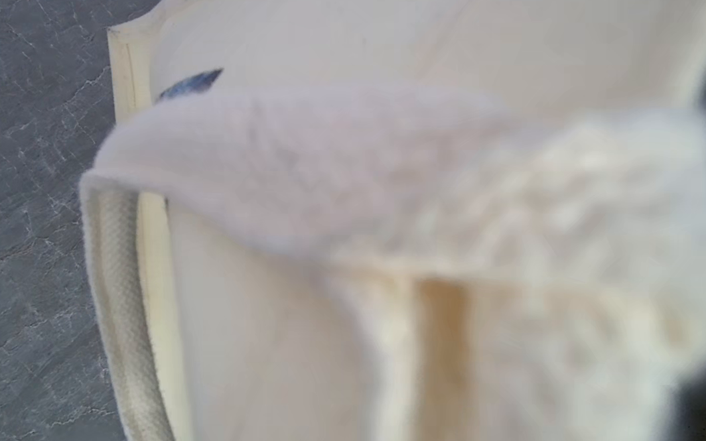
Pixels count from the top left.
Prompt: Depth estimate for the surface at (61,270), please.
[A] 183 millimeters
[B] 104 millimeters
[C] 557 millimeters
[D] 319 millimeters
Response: [D] 319 millimeters

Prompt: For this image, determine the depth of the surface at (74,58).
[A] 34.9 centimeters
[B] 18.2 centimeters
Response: [A] 34.9 centimeters

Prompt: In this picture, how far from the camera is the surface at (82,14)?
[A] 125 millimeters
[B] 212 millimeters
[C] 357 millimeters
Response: [C] 357 millimeters

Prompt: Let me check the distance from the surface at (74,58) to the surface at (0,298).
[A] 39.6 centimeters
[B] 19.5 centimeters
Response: [B] 19.5 centimeters

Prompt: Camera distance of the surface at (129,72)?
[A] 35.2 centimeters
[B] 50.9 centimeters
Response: [A] 35.2 centimeters

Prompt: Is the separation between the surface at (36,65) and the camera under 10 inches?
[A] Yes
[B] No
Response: [B] No

